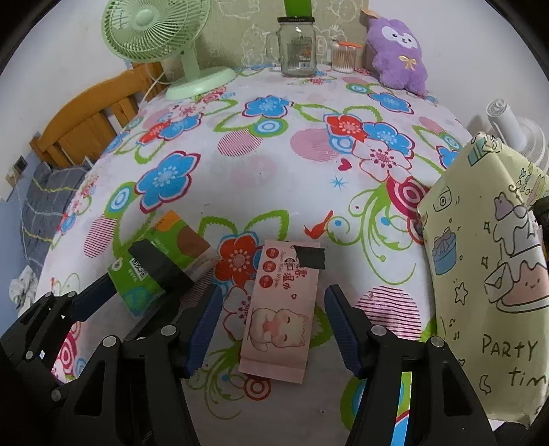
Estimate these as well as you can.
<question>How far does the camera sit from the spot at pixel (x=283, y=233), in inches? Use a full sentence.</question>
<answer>Measured from the camera, the spot at pixel (x=283, y=233) is 6.3 in away.</answer>
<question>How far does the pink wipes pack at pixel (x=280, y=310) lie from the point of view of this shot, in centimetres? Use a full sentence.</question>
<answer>From the viewpoint of this photo, the pink wipes pack at pixel (x=280, y=310) is 12.1 cm away.</answer>
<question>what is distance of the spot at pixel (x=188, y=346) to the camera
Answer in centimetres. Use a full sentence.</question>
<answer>The spot at pixel (x=188, y=346) appears at a camera distance of 6.7 cm.</answer>
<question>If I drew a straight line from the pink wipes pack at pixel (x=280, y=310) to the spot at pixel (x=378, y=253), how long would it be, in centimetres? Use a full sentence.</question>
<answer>The distance separating the pink wipes pack at pixel (x=280, y=310) and the spot at pixel (x=378, y=253) is roughly 8.4 cm.</answer>
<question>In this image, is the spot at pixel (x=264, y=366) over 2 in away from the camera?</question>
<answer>yes</answer>
